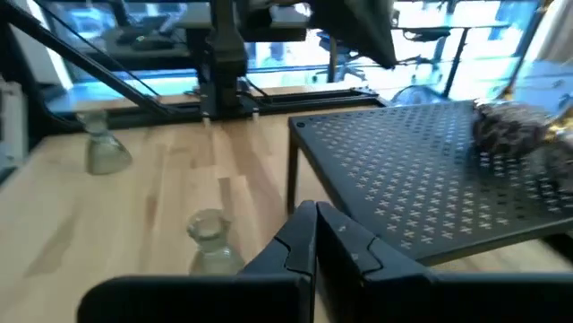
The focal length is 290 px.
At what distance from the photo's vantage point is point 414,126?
32.5 centimetres

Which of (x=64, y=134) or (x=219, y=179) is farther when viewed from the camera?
(x=64, y=134)

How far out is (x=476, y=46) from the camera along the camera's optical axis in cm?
386.3

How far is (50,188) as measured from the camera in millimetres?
427

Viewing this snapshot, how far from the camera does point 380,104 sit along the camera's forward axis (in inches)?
28.33

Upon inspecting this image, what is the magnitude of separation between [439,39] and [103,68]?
3.861 metres

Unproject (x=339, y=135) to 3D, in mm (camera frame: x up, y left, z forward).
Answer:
(28, -50, 304)

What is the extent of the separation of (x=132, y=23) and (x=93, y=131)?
93.7 centimetres

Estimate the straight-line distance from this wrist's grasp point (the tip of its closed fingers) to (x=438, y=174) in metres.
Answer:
0.178

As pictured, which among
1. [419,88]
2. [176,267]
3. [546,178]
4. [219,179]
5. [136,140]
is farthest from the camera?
[419,88]

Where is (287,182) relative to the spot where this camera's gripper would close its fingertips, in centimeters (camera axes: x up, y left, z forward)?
(-0.9, 1.6, 27.7)

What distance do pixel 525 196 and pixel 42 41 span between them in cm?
69.9

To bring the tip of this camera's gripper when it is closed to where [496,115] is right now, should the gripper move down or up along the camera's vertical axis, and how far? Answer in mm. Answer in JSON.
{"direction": "up", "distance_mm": 61}

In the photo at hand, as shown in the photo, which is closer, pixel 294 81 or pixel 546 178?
pixel 546 178

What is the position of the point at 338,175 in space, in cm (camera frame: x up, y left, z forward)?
(-1.1, -3.9, 24.4)

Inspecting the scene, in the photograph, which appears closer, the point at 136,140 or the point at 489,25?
the point at 136,140

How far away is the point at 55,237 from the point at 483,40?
15.818 feet

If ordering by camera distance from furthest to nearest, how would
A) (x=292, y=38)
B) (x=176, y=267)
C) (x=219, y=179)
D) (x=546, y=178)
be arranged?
(x=292, y=38)
(x=219, y=179)
(x=176, y=267)
(x=546, y=178)

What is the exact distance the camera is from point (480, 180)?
239mm

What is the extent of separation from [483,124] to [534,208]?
0.309 ft

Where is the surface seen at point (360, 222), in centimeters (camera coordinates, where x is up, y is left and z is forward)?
(-4.1, -4.7, 20.0)

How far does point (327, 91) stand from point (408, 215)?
602mm

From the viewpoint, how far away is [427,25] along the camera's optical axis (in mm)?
2517

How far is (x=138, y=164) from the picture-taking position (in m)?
0.488

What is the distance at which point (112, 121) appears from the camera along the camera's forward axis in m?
0.583

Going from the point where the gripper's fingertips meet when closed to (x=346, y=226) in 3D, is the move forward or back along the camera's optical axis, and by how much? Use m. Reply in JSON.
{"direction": "back", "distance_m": 0.028}

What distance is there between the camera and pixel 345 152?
0.896 ft
